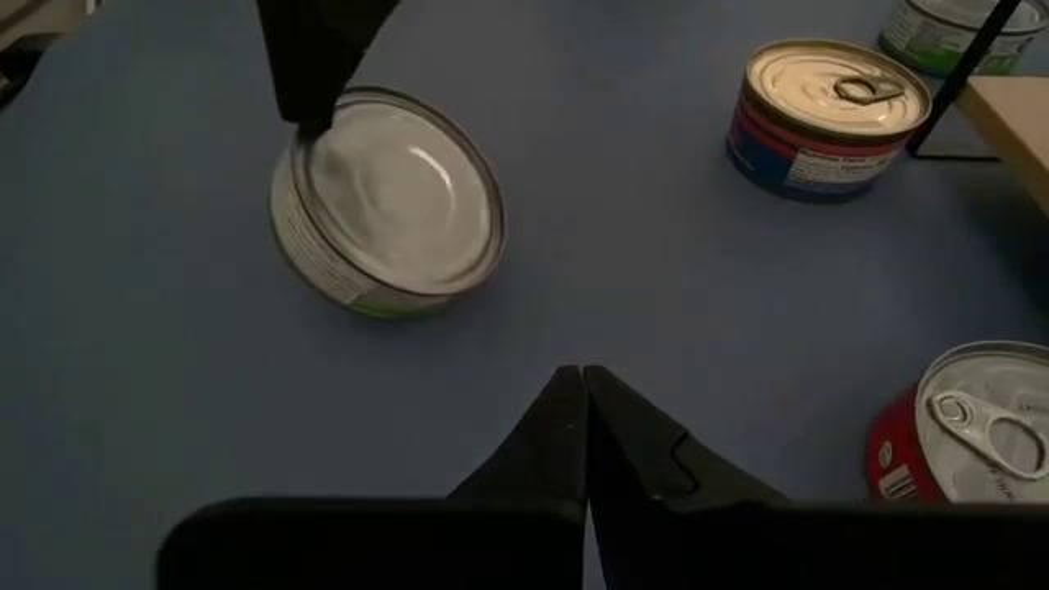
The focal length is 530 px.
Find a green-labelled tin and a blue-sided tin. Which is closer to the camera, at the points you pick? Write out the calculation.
Green-labelled tin: at (384, 199), depth: about 20.5 cm
Blue-sided tin: at (831, 107), depth: about 25.1 cm
Comparison: 20.5 < 25.1
Answer: green-labelled tin
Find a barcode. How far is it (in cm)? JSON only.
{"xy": [897, 485], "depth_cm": 16.5}
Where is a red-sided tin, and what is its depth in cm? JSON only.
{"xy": [956, 443], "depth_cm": 16.0}
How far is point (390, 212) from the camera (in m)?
0.204
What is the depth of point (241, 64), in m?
0.344
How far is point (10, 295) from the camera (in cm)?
22.9
